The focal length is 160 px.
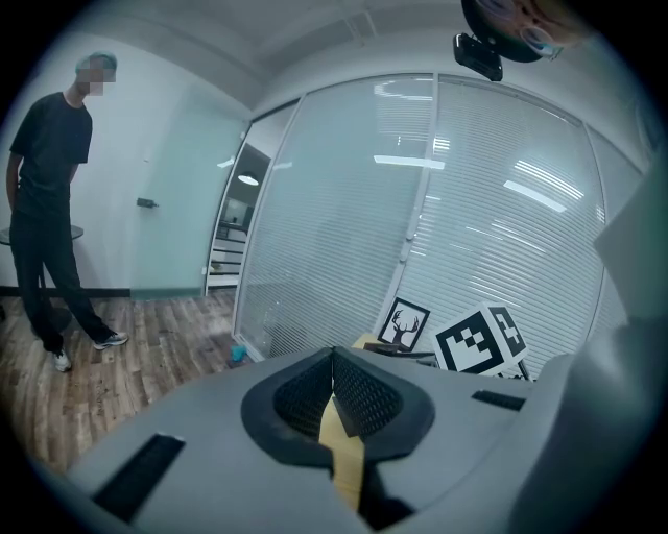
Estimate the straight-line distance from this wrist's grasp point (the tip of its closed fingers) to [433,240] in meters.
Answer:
0.659

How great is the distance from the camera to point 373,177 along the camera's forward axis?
2.376 feet

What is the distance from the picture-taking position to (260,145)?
6.009 ft

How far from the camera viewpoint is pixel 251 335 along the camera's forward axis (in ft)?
3.869

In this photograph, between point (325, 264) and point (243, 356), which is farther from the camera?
point (243, 356)

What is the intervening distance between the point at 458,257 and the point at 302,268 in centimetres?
79.1

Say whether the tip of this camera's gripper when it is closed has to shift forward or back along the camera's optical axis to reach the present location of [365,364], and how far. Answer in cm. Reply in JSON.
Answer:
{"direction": "back", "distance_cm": 3.8}

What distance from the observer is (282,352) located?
100.4cm

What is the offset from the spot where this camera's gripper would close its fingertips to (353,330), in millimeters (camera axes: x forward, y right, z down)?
(646, 89, 260)

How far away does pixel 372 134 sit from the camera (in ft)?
2.371

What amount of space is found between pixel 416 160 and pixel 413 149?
0.225ft

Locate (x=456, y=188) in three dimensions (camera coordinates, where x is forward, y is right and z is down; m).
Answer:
(0.542, 0.534, -0.348)

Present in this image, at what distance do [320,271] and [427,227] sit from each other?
22.26 inches

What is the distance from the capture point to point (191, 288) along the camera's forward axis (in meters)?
1.598

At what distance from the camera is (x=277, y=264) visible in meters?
1.017

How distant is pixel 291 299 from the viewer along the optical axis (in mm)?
950

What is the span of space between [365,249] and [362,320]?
13.54 inches

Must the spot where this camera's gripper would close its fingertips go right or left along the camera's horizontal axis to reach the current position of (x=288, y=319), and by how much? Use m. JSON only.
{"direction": "left", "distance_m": 0.300}

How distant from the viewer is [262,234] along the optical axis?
1104mm

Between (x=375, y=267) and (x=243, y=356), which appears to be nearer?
(x=375, y=267)

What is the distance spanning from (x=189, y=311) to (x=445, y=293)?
7.263ft

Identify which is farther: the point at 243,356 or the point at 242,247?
the point at 242,247

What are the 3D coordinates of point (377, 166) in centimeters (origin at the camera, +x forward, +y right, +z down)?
(71.3, 22.2, -52.3)

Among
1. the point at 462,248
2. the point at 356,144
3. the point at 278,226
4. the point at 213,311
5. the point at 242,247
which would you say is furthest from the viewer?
the point at 242,247

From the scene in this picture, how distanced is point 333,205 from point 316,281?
1.392 ft

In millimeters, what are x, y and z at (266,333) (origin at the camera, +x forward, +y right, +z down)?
(1074, -501, 489)

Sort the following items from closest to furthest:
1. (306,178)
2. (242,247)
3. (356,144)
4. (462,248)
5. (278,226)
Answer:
(462,248), (356,144), (306,178), (278,226), (242,247)
